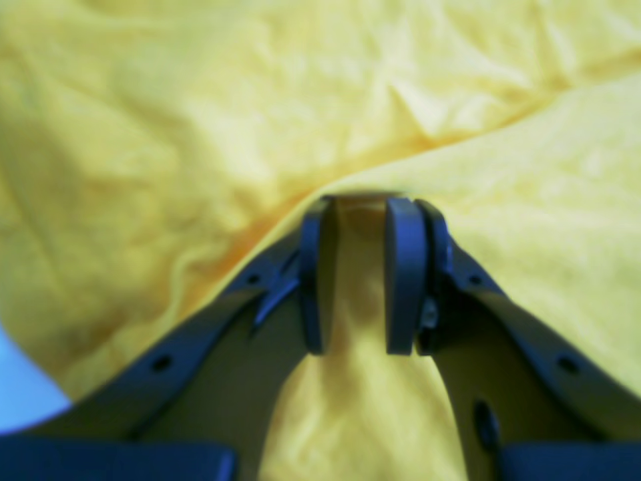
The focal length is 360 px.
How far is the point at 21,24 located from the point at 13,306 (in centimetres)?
8.7

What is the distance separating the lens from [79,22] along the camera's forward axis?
0.404ft

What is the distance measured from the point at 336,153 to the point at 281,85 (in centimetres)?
2.9

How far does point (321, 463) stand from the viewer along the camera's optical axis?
0.12m

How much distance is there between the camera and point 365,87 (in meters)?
0.12

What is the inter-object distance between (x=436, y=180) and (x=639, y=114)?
8.2 centimetres

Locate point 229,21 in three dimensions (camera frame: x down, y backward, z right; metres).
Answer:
(-0.069, -0.119, -0.028)

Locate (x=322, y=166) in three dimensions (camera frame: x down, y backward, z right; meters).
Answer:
(-0.025, -0.122, 0.001)

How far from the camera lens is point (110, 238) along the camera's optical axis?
118 millimetres

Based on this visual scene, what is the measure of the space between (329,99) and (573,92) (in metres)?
0.09

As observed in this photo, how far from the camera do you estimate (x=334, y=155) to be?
0.402 ft

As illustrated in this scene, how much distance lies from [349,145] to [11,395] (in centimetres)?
13.5

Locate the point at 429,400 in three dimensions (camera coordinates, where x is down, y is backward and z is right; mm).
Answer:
(55, -119, 37)

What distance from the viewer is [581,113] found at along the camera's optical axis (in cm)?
11.8

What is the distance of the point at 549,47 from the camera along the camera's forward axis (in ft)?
0.38

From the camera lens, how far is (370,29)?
0.12 metres

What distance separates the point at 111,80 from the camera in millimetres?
124

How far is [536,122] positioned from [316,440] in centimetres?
13.2
